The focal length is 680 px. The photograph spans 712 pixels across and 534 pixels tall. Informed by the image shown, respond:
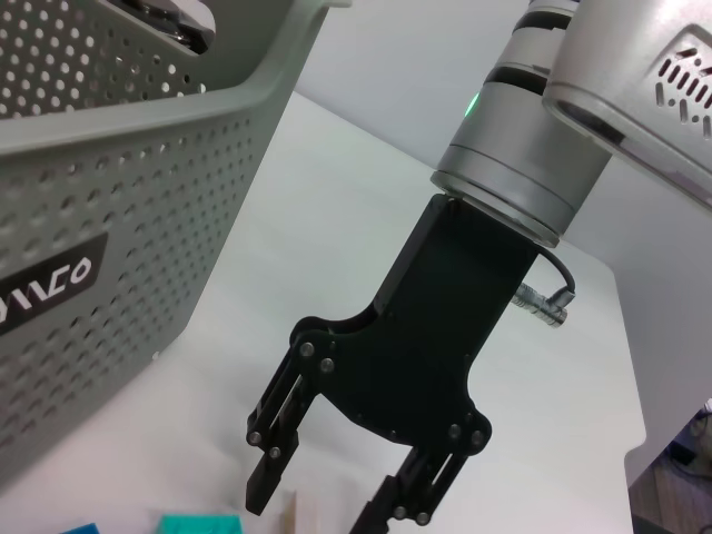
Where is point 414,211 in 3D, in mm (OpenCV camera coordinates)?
(68, -61, 695)

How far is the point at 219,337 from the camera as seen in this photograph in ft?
1.247

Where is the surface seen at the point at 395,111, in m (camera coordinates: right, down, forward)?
(0.060, -0.199, 0.847)

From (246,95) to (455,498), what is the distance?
0.235 metres

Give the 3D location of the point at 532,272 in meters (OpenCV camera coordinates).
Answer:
(0.191, 0.001, 0.703)

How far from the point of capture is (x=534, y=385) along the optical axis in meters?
0.504

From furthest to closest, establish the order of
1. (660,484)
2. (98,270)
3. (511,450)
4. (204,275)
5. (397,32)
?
(660,484)
(397,32)
(511,450)
(204,275)
(98,270)

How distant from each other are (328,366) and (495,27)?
645 millimetres

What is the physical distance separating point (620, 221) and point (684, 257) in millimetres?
87

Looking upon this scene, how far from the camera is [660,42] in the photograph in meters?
0.186

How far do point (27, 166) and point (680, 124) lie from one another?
16.9 centimetres

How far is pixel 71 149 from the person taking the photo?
0.548 feet

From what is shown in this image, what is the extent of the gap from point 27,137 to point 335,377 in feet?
0.447

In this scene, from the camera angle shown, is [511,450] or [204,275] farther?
[511,450]

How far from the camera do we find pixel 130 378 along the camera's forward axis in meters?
0.308

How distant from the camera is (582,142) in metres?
0.228

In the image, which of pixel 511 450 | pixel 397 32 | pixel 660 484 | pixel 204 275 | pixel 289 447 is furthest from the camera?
pixel 660 484

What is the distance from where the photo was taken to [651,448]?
3.064 feet

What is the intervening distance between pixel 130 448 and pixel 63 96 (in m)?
0.203

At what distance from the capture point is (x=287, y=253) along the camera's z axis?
499mm

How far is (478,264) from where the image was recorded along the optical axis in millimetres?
240

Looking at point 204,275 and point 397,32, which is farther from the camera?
point 397,32

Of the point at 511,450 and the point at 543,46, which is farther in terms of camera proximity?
the point at 511,450
